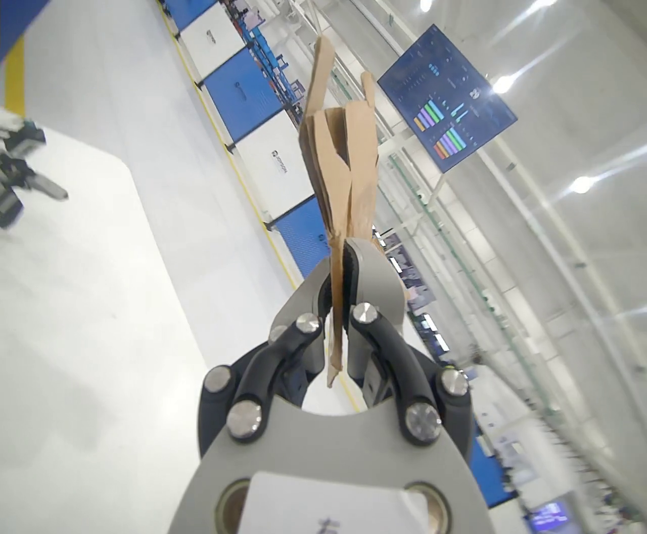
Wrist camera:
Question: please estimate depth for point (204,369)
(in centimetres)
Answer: 64 cm.

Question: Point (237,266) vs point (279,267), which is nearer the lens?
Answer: Point (237,266).

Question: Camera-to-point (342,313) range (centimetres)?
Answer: 11 cm.

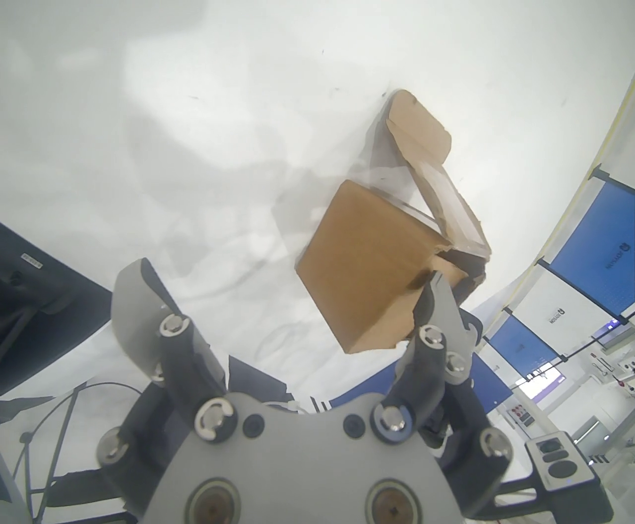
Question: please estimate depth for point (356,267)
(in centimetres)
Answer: 15 cm.

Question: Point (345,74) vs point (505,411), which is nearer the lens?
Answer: Point (345,74).

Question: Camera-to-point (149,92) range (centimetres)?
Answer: 9 cm.

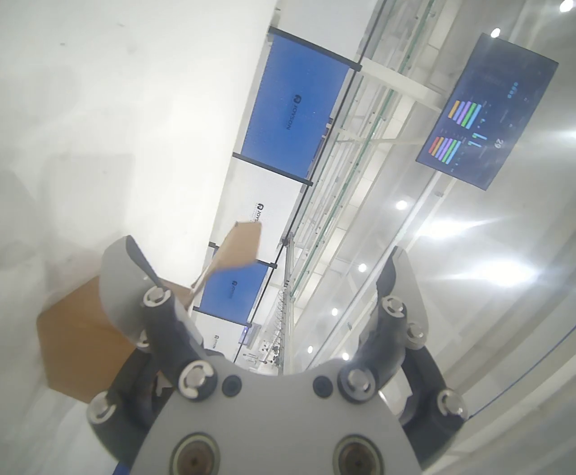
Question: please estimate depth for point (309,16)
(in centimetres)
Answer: 231 cm.

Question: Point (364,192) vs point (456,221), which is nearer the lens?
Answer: Point (456,221).

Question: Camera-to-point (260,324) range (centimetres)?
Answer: 629 cm.

